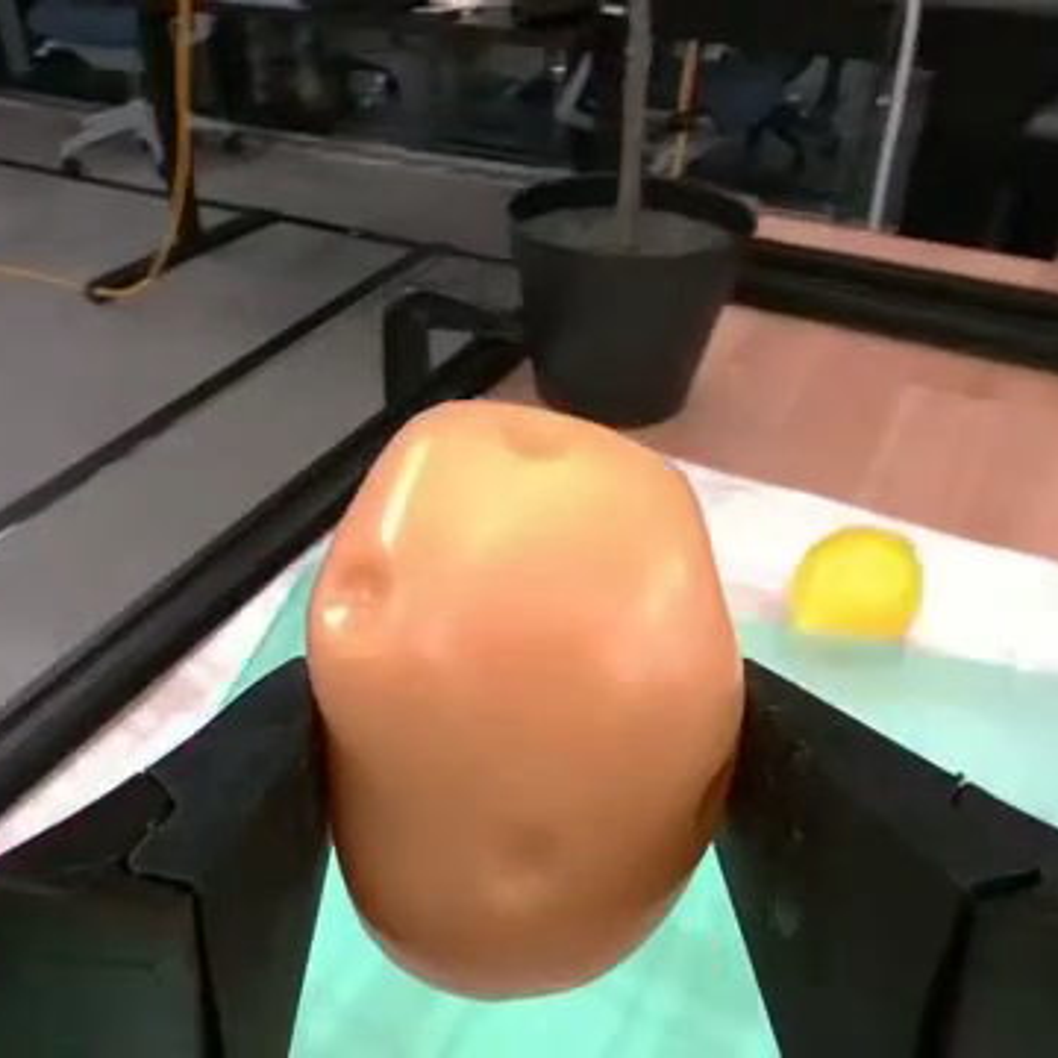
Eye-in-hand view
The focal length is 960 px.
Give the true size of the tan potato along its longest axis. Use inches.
Approximately 2.2 in
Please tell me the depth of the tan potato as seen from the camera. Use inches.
Approximately 3.2 in
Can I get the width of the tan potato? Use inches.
Approximately 1.5 in
